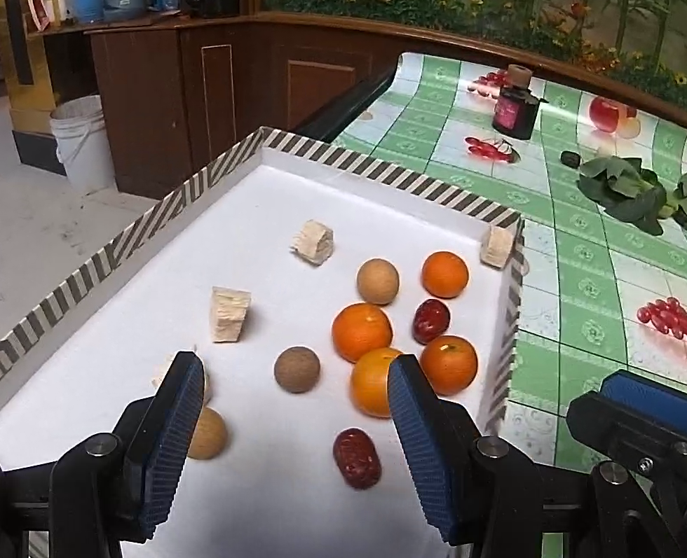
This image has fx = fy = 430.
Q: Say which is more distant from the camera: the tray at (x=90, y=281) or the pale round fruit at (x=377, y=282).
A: pale round fruit
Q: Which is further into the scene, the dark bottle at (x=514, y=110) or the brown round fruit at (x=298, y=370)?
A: dark bottle
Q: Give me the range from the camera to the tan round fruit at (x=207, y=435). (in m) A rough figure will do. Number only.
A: 0.17
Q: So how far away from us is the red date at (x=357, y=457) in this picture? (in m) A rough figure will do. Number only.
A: 0.18
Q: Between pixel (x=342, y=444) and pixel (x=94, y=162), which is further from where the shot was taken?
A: pixel (x=94, y=162)
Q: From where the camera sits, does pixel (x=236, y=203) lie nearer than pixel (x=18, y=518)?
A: No
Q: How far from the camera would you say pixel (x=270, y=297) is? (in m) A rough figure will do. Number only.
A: 0.26
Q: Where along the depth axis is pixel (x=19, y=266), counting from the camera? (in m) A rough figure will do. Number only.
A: 1.27
